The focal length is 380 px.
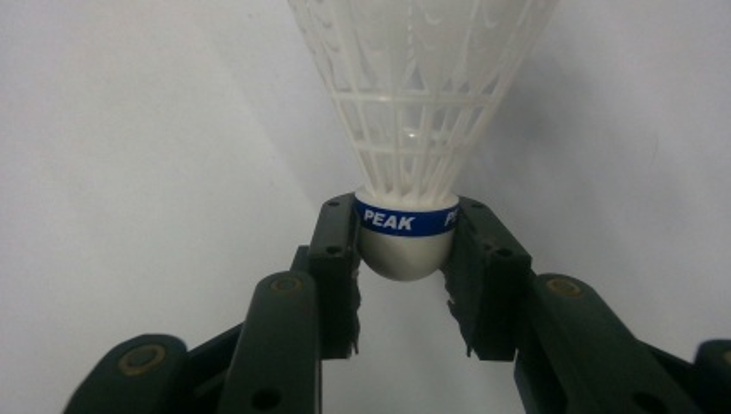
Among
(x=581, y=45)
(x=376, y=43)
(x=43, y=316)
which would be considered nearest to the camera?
(x=376, y=43)

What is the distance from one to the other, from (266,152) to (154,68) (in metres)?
0.06

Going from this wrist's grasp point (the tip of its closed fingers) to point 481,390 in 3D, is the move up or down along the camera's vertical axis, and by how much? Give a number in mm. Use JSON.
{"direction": "down", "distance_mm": 75}

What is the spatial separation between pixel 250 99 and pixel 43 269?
123 mm

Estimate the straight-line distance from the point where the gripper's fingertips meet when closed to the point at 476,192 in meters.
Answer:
0.06

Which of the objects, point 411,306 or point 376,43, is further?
point 411,306

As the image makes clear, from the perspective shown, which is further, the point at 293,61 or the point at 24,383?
the point at 24,383

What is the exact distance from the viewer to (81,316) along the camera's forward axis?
17.0 cm

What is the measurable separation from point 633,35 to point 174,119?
188 millimetres

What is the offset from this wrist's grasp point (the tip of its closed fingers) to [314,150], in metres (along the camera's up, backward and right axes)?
(0.030, -0.044, -0.030)

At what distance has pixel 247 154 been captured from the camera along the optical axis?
158 mm

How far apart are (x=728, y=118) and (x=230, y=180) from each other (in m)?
0.20

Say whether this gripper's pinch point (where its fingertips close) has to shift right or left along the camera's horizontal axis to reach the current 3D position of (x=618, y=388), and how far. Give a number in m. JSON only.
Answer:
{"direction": "right", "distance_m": 0.022}

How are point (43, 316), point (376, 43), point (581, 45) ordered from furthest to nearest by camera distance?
point (43, 316)
point (581, 45)
point (376, 43)

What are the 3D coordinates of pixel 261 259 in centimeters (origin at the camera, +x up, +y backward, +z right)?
(-2.3, -16.3, -4.5)

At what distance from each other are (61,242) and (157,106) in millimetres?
76

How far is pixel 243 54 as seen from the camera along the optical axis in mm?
153

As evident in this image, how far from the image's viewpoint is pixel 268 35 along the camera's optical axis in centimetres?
15.1

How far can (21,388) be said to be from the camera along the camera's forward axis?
0.579 ft

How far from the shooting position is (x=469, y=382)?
16.5cm

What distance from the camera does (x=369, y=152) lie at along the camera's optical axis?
68mm

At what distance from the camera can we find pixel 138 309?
16.8cm

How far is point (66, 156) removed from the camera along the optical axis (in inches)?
6.34

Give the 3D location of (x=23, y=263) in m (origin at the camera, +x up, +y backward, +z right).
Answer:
(-0.026, -0.168, -0.154)

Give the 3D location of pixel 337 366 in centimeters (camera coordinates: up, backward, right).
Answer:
(-7.1, -16.7, -1.2)

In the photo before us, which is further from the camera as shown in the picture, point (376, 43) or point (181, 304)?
point (181, 304)
